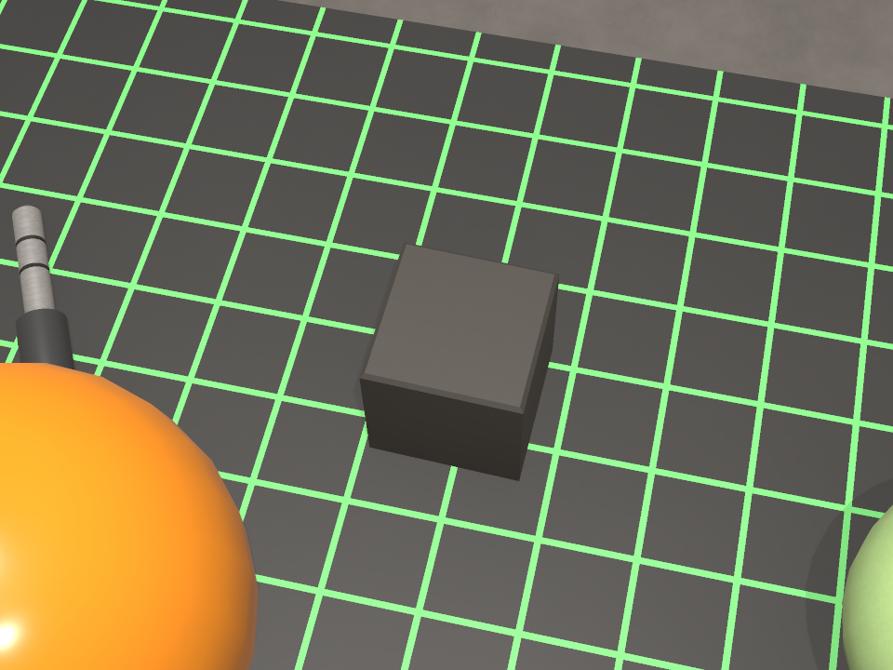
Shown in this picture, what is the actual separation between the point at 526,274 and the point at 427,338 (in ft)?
0.078

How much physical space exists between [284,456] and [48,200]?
87 mm

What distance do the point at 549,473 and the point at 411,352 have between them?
0.043 metres

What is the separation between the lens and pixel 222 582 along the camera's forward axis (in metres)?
0.228

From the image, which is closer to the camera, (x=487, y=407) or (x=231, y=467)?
(x=487, y=407)

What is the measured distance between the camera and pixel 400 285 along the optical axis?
0.281 meters

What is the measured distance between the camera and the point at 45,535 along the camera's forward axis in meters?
0.209

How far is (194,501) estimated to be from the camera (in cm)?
22.9

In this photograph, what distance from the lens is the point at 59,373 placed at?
0.775ft

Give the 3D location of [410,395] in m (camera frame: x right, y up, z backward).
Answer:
(-0.007, -0.011, -0.273)

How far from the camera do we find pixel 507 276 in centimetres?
28.2

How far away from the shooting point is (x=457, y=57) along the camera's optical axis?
1.153 feet

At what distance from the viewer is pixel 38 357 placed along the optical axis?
299mm

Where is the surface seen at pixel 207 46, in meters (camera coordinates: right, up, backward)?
(-0.058, 0.070, -0.354)

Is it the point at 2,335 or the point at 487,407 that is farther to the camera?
the point at 2,335

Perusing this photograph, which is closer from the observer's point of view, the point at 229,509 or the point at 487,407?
the point at 229,509
